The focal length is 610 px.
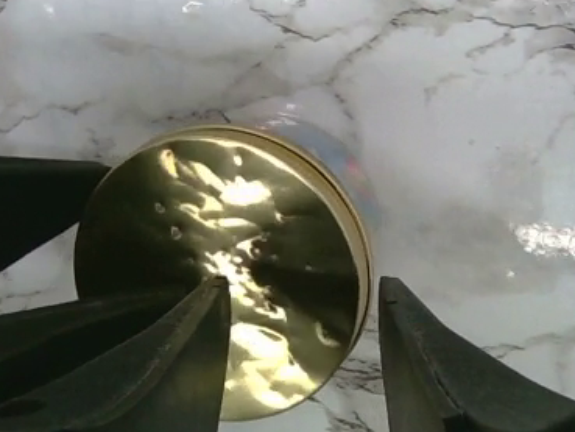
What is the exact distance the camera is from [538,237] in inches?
8.29

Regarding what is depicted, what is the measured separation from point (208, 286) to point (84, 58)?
13.0cm

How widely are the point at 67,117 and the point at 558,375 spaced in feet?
0.686

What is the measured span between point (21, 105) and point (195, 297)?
0.490 ft

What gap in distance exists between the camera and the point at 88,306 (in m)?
0.144

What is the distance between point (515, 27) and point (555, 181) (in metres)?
0.054

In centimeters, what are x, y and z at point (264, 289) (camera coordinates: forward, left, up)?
(16.3, 0.6, -1.9)

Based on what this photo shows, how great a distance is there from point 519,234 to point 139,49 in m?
0.152

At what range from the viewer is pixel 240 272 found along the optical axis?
0.535ft

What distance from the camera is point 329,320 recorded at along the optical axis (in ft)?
0.528

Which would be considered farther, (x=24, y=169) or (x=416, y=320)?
(x=24, y=169)

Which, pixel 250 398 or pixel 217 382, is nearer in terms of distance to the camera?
pixel 217 382

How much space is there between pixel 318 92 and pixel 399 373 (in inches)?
4.87

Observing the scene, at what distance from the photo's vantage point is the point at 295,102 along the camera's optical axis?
21.8 cm

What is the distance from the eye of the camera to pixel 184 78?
224 millimetres

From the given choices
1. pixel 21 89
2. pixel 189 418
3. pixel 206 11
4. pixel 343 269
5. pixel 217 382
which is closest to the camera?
pixel 189 418

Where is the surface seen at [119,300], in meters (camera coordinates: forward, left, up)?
(0.152, 0.041, -0.020)

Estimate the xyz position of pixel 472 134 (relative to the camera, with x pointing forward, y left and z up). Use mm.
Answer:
(207, -64, 28)

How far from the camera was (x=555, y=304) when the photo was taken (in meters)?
0.215

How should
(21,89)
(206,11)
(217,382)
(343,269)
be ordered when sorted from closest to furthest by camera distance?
(217,382) → (343,269) → (206,11) → (21,89)

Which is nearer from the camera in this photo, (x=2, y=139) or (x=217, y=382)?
(x=217, y=382)

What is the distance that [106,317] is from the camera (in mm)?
145

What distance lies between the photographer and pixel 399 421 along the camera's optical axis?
118mm
